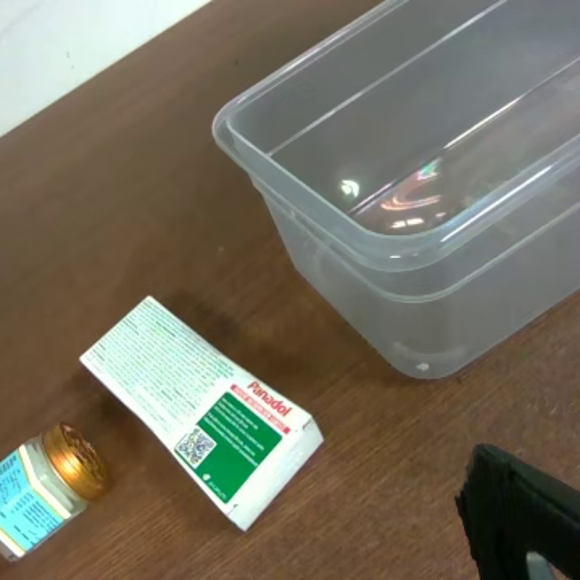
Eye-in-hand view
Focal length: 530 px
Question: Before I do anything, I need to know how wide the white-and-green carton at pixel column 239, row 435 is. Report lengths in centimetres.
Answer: 5cm.

